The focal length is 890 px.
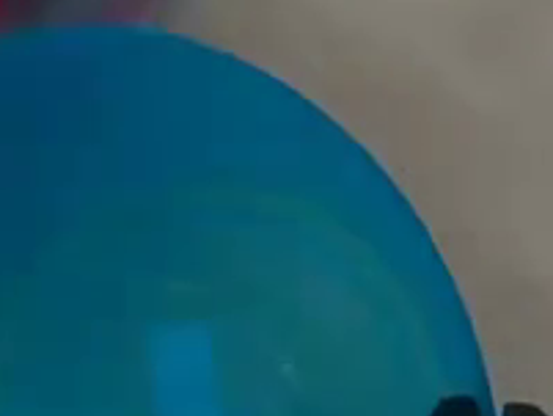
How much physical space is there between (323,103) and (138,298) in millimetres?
152

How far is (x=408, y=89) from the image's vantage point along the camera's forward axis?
0.919 feet

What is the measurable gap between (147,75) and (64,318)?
4.2 cm

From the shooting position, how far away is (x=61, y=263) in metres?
0.150

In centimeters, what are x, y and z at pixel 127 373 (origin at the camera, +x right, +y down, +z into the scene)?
(-2.4, 2.7, 14.8)

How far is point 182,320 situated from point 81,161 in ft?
0.097

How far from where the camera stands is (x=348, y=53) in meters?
0.293

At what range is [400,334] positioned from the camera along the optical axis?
134mm

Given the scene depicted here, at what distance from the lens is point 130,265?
0.486ft

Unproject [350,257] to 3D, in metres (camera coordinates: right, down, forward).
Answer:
(0.012, 0.008, 0.138)

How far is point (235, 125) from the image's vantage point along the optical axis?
14.0 centimetres

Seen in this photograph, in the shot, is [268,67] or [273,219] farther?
[268,67]

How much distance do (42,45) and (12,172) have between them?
0.069 ft

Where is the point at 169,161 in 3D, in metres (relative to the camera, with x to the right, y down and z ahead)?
(-0.016, -0.007, 0.144)

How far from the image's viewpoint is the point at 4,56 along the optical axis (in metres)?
0.142

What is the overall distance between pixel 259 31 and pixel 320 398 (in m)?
0.191

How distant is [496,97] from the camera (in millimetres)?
270

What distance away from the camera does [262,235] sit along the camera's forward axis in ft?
0.467

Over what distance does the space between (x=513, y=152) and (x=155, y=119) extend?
0.146m
